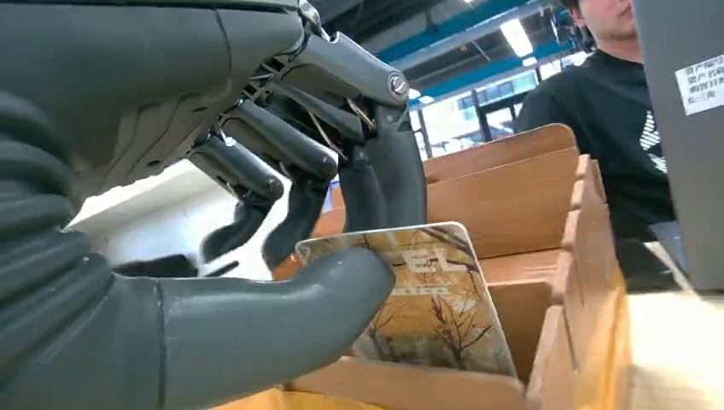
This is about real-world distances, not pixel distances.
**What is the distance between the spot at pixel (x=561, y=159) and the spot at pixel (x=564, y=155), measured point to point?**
2 millimetres

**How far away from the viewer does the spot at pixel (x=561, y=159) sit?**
186 millimetres

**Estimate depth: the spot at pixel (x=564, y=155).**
185 millimetres

